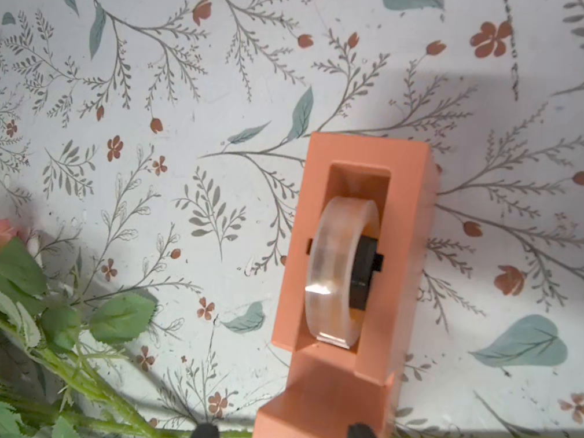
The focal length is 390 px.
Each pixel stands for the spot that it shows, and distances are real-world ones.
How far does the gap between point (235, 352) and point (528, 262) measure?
5.92 inches

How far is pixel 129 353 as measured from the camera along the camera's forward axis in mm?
249

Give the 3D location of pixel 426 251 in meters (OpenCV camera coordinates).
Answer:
(0.062, 0.014, 0.180)

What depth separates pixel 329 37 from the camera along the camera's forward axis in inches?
8.41

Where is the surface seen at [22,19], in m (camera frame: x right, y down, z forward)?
(-0.238, -0.164, 0.339)

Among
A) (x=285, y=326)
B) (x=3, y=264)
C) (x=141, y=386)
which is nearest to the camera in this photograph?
(x=285, y=326)

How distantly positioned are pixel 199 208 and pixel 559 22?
19.8cm

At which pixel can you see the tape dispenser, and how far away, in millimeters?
[332,386], 159 millimeters

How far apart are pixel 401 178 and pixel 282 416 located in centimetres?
9.1

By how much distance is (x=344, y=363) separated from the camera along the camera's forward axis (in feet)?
0.517

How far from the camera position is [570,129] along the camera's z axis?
0.163 meters

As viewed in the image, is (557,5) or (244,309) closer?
(557,5)

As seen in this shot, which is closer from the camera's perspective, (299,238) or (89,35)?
(299,238)

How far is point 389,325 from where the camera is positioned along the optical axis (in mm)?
129

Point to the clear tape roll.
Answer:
(338, 272)

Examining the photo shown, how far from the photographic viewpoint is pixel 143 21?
10.84 inches

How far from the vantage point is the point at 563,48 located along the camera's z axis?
16.8 cm

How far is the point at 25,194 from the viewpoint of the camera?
0.312 metres

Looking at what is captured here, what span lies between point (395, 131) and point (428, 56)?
36 millimetres
